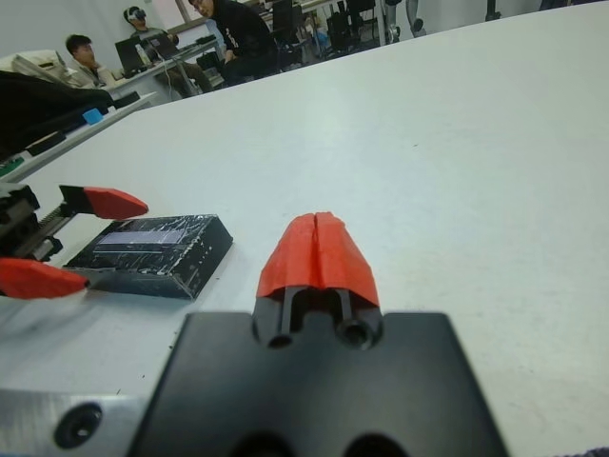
How far off is the lid at x=153, y=249 from whoever took this picture?
Options: 5 centimeters | 2 centimeters | 9 centimeters | 19 centimeters
Answer: 19 centimeters
For the log: distance between the lid at x=153, y=249 and point x=318, y=123?
Options: 25 centimeters | 13 centimeters | 47 centimeters | 91 centimeters
Answer: 25 centimeters
What is the depth value of point x=134, y=47?
Options: 215 centimeters | 313 centimeters
Answer: 215 centimeters
Camera distance of point x=20, y=117?
Options: 59 centimeters | 39 centimeters | 89 centimeters
Answer: 89 centimeters
If you measured from the camera, how much farther would point x=198, y=71 be than point x=50, y=379?
Options: 123 centimeters | 552 centimeters | 260 centimeters | 58 centimeters
Answer: 260 centimeters
Could you estimate how far point x=564, y=33 is from the camera?
Options: 54 centimeters | 22 centimeters | 34 centimeters
Answer: 34 centimeters
I want the one farther from the camera, point x=140, y=40 or point x=318, y=123.
Options: point x=140, y=40 | point x=318, y=123
Answer: point x=140, y=40
